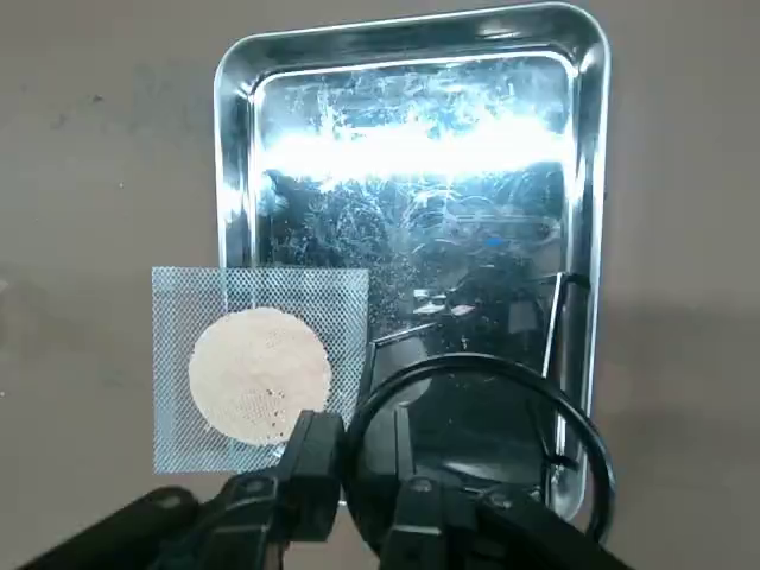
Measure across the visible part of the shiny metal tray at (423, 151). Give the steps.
True span ≈ 20.4 cm
Edge pixels: (217, 190), (601, 207)
Apparent span = √((601 − 217)² + (207 − 190)²) = 384 px
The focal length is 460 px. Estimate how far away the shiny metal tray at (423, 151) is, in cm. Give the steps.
Depth = focal length × true span ÷ apparent span = 460 × 20.4 ÷ 384 = 24.4 cm
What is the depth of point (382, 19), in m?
0.25
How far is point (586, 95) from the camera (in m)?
0.22
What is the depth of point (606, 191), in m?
0.23
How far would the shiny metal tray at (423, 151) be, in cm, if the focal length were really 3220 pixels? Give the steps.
Depth = focal length × true span ÷ apparent span = 3220 × 20.4 ÷ 384 = 171.1 cm
